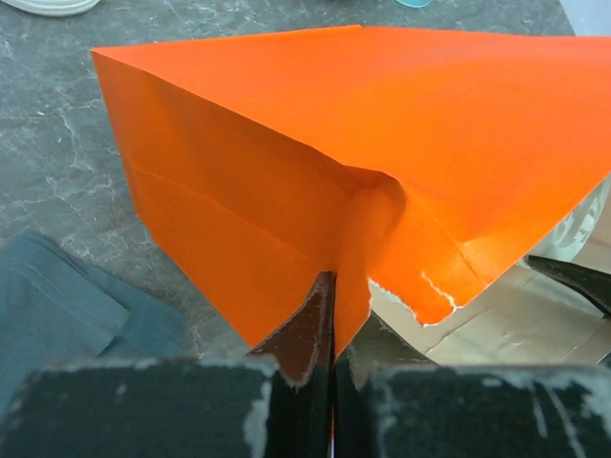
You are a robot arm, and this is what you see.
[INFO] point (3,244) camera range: 27 centimetres
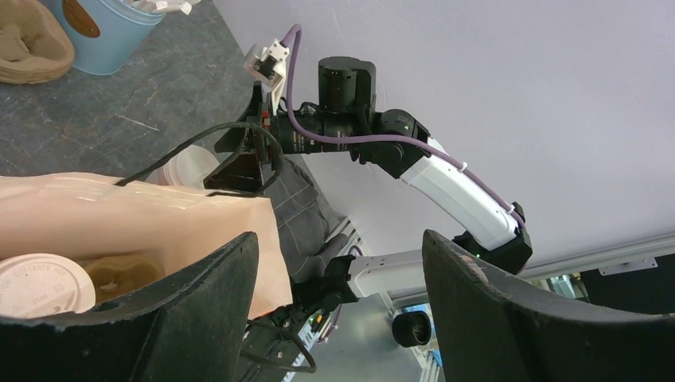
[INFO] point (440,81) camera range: 75 centimetres
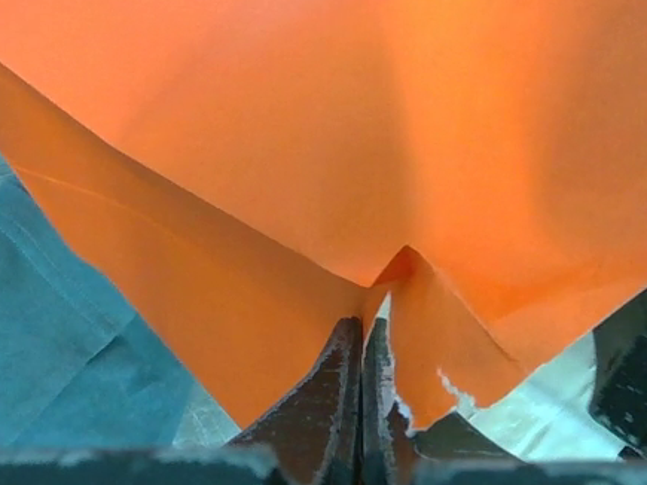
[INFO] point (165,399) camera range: 31 centimetres
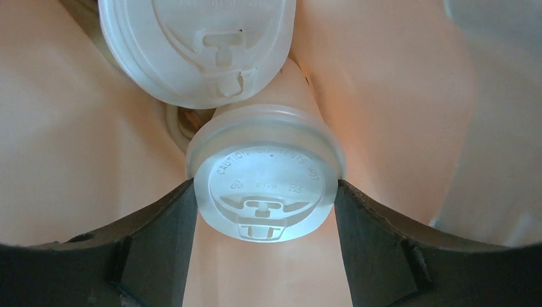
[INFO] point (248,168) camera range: 13 centimetres
